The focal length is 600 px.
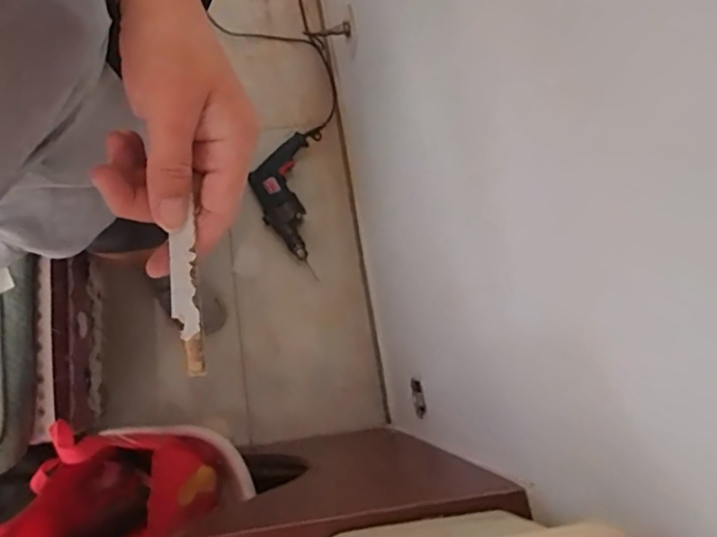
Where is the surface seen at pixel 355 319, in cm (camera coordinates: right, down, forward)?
(-1.6, 11.7, 147.8)

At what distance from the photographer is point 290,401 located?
5.150 ft

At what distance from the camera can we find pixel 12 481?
3.661 feet

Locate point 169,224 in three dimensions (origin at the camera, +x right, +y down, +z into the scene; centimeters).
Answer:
(-10.1, -2.4, 30.7)

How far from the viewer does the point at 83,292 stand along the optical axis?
1.125 meters

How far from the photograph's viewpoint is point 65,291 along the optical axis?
103.1 centimetres

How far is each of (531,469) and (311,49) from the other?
4.024ft

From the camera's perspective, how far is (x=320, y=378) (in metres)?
1.545

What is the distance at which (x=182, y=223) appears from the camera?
1.019 feet

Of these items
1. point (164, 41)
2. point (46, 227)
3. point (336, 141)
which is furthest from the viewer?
point (336, 141)

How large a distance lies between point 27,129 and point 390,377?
1.103 m

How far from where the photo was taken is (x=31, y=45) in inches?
12.32

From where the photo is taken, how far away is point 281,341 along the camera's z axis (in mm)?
1555

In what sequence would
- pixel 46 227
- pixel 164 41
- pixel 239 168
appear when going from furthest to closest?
1. pixel 46 227
2. pixel 239 168
3. pixel 164 41

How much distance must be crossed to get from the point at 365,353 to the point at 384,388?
11.1 cm

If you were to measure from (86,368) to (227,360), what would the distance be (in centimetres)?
54.3

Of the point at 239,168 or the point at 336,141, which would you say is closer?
the point at 239,168

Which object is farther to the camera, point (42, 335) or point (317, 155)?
point (317, 155)

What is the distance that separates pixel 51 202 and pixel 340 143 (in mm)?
995

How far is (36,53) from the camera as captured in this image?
32.1 centimetres

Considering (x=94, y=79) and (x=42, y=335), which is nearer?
(x=94, y=79)

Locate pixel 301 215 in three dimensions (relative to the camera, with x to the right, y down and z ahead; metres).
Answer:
(-0.144, -0.133, 1.439)
